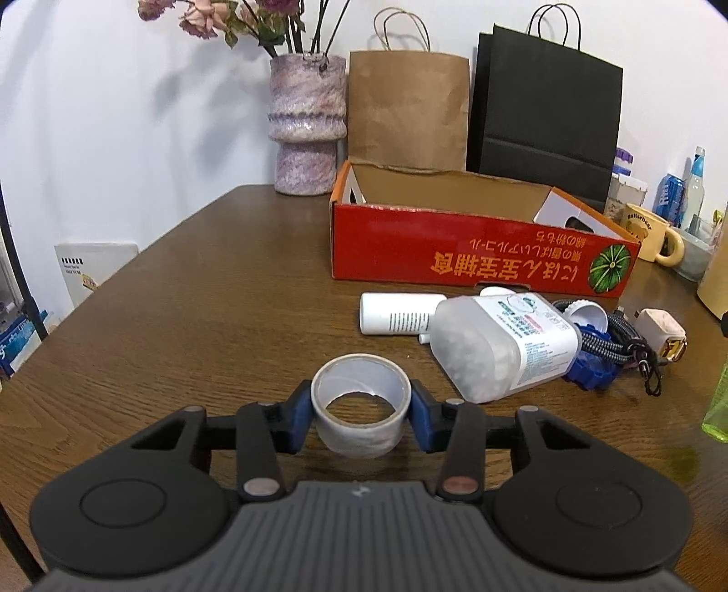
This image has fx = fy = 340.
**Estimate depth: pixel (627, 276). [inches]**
Around 11.4in.

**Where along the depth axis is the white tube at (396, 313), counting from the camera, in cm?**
I'd estimate 22.3cm.

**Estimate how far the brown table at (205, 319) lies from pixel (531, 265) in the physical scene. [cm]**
About 28.6cm.

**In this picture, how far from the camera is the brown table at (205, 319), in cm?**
Looks like 24.4cm.

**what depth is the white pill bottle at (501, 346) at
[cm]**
Roughly 16.5cm.

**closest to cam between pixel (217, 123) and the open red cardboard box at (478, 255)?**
the open red cardboard box at (478, 255)

